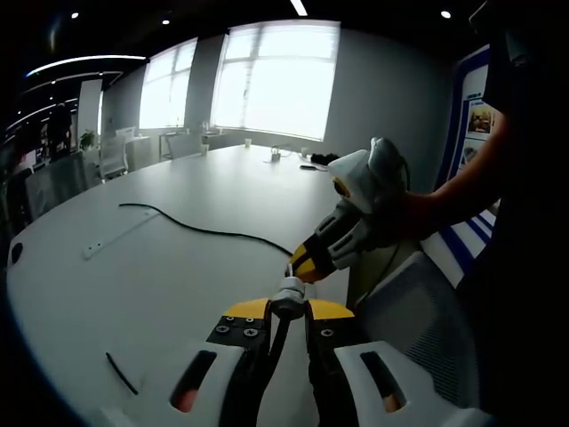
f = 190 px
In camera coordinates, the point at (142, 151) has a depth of 9 ft.
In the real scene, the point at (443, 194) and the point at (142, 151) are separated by 13 ft, point to point.
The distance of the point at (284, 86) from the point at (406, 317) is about 9 ft.
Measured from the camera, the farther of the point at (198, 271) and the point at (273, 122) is the point at (273, 122).
